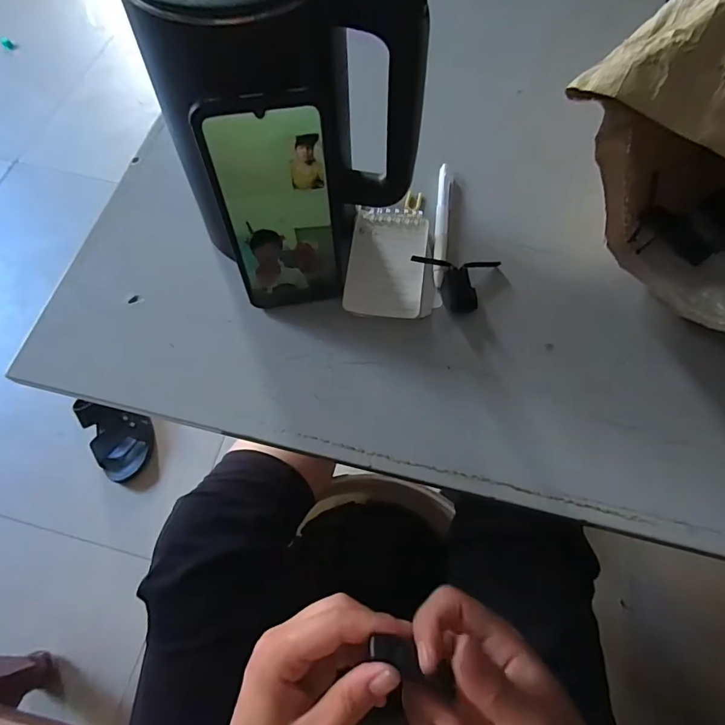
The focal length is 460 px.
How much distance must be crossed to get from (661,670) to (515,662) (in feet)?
2.545

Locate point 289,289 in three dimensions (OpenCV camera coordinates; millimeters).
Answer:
(-61, -61, 387)

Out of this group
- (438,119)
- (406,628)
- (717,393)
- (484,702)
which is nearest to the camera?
(484,702)

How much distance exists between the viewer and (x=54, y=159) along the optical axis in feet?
4.370

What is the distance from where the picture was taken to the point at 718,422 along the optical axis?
36.8cm

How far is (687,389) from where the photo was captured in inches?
14.71

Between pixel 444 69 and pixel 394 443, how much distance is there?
45.7 centimetres

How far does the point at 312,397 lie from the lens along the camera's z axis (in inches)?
14.59

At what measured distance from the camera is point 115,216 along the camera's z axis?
436 mm

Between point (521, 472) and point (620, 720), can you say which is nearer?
point (521, 472)

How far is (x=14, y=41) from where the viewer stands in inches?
58.14

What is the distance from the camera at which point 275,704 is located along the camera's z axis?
0.225 metres

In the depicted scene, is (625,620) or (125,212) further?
(625,620)

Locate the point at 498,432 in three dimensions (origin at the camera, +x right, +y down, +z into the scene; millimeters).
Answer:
(107, 55, 360)

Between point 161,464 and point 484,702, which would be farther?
point 161,464

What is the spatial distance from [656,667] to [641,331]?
0.713m

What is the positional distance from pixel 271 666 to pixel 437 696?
86 mm

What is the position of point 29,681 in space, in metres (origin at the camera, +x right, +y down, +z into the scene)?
(-0.485, 0.465, 0.668)

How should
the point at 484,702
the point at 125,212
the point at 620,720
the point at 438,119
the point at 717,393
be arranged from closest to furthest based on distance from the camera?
the point at 484,702 < the point at 717,393 < the point at 125,212 < the point at 438,119 < the point at 620,720

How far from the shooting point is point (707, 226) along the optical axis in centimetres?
42.0

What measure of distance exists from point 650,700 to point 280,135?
998 mm

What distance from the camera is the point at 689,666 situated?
0.772 meters

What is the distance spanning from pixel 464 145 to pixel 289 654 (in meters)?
0.559
